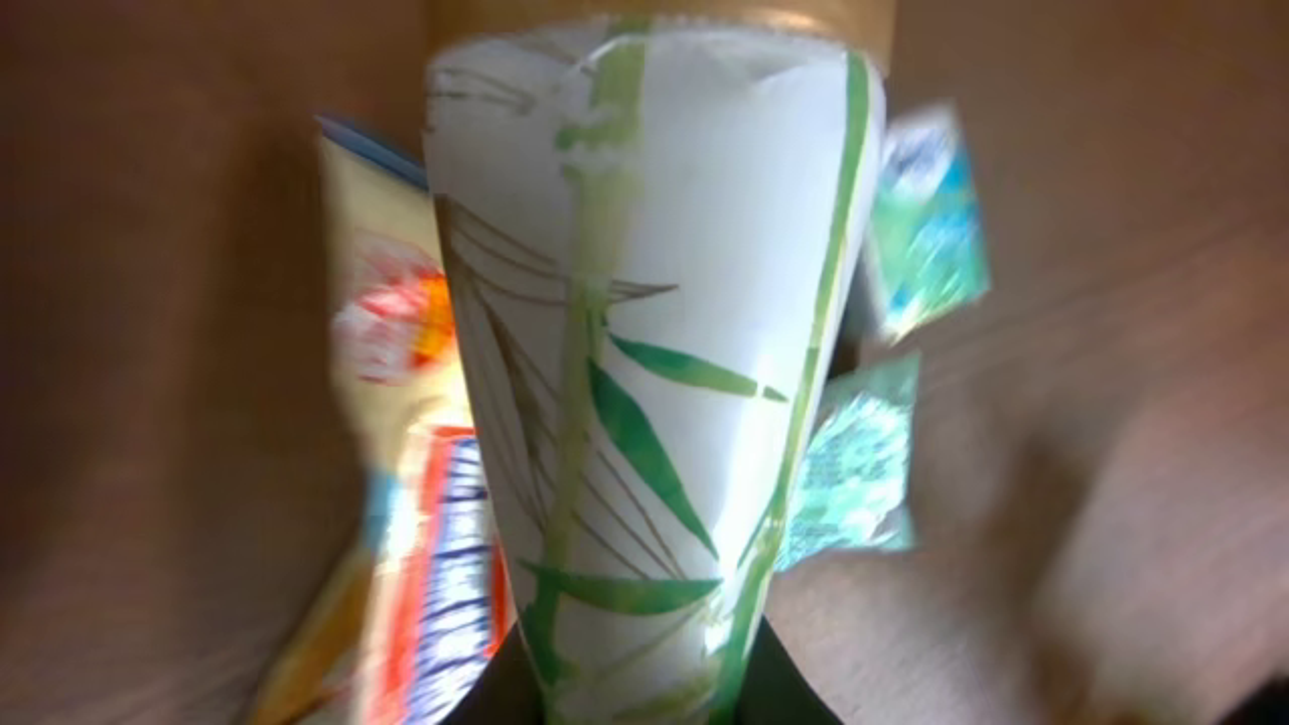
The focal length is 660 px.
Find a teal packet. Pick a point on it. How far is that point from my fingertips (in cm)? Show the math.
Where the fingertips would meet: pixel (641, 595), depth: about 9.5 cm
Teal packet: pixel (923, 264), depth: about 24.5 cm
Forward = object depth - fingertip depth = 24.5 - 9.5 = 15.0 cm
Right of the fingertips: about 10.4 cm
Down from the fingertips: about -7.1 cm
Straight-line distance = sqrt(forward^2 + right^2 + down^2) = sqrt(15.0^2 + 10.4^2 + (-7.1)^2) = 19.6 cm
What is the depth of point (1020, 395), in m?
0.318
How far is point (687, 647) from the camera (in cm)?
6.2
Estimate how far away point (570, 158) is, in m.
0.060
